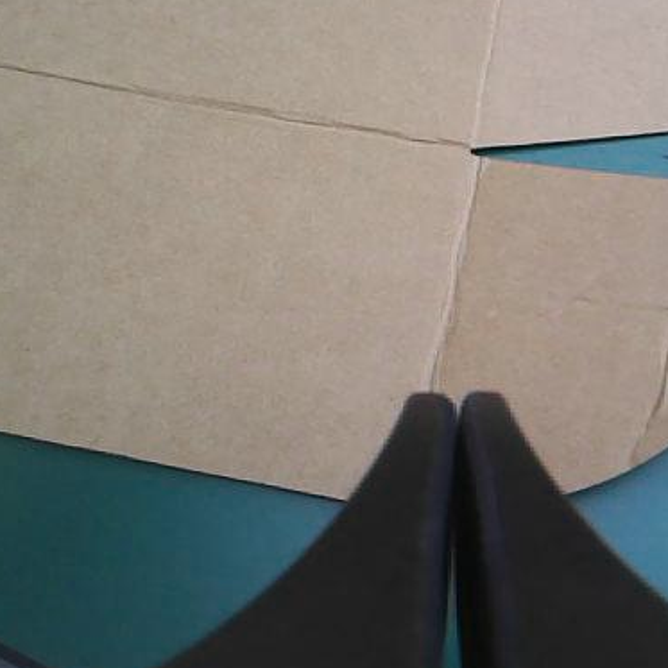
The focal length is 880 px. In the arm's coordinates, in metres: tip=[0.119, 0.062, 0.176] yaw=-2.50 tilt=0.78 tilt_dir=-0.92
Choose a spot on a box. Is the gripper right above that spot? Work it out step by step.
Box: pixel (235, 248)
Going straight down, the gripper lands at: (449, 524)
Gap right in the picture ~ -0.059 m
Gap up in the picture ~ 0.069 m
Picture right, in the arm's axes = (cos(yaw), sin(yaw)) = (cos(-2.50), sin(-2.50)) = (-0.801, -0.598)
Picture up, in the arm's axes = (-sin(yaw), cos(yaw)) = (0.598, -0.801)
Move = gap right * picture right + gap up * picture up = -0.059 * (-0.801, -0.598) + 0.069 * (0.598, -0.801) = (0.089, -0.020) m
New position = tip + move = (0.119, 0.062) + (0.089, -0.020) = (0.208, 0.042) m
Length of the move = sqrt(0.089**2 + (-0.020)**2) = 0.091 m
Lined up (within 0.02 m)? 0.091 >= 0.02, so no
